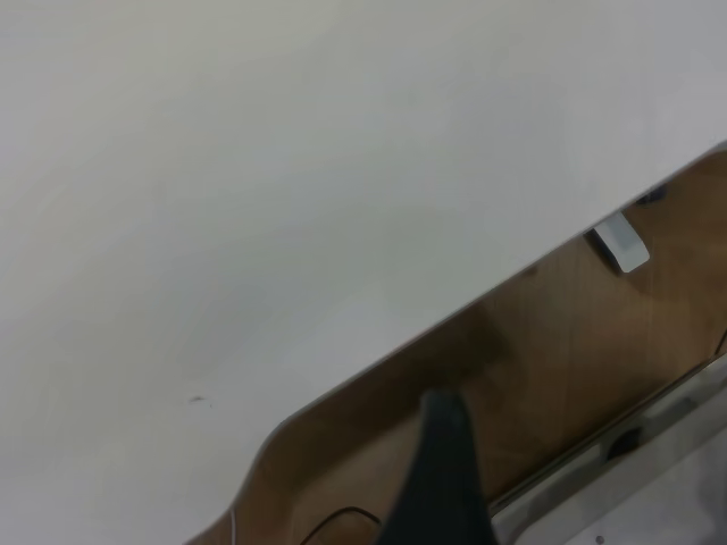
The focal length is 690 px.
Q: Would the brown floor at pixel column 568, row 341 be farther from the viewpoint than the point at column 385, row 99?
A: Yep
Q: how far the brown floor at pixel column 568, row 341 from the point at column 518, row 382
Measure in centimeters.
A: approx 13.2 cm
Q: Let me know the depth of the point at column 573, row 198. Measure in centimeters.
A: 43.8 cm, roughly.
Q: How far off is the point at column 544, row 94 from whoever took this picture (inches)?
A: Looks like 18.3 in.
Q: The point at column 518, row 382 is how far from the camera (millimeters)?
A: Close to 1311 mm.
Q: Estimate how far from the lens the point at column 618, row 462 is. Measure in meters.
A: Somewhere near 0.759 m.
